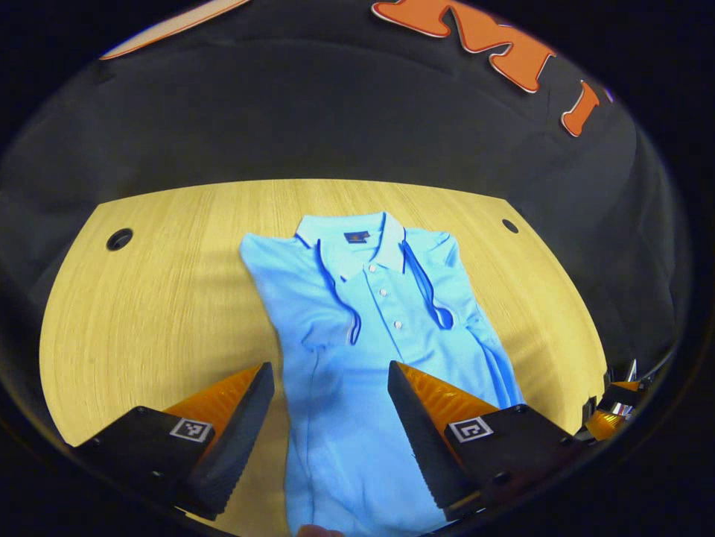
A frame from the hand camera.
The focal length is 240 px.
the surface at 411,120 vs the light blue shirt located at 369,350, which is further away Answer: The surface at 411,120 sits farther back.
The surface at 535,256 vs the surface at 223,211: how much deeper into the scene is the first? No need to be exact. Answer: Just about 14 cm.
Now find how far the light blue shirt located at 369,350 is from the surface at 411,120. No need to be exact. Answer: Approximately 41 cm.
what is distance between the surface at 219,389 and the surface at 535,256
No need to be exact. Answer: Estimated: 66 cm.
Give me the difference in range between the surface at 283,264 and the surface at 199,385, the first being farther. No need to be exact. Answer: About 11 cm.
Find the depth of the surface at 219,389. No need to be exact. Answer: I'd say 10 cm.
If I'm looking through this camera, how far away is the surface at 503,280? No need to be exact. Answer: 38 cm, roughly.
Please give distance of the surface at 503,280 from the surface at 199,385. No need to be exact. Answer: Just about 48 cm.
